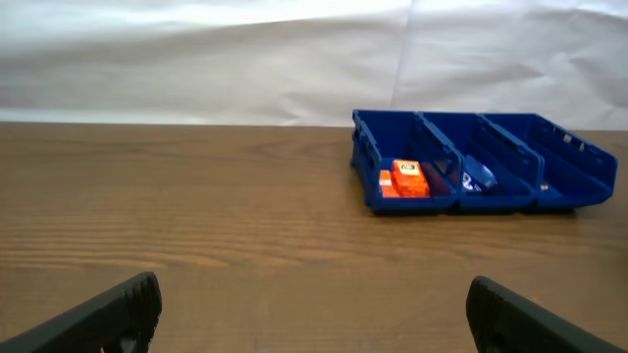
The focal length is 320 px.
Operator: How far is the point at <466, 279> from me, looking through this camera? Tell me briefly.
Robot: About 31.2 centimetres from the camera.
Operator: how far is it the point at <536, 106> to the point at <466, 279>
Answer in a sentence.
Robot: The distance is about 49.1 centimetres.
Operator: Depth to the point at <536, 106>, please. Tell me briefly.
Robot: 62.2 centimetres.
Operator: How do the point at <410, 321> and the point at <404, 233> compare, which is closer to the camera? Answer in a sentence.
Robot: The point at <410, 321> is the nearer one.
